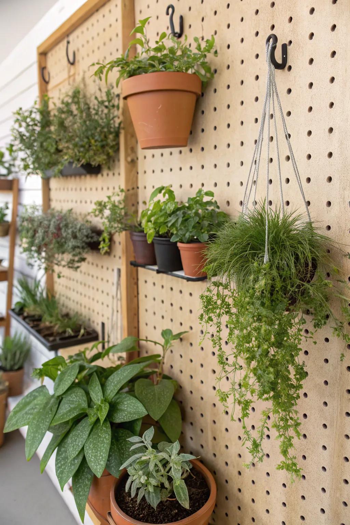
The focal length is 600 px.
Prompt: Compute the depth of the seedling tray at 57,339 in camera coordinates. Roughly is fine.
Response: 1.9m

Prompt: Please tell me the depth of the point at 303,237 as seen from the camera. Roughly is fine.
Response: 1.0m

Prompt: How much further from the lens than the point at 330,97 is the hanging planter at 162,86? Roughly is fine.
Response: 0.2m

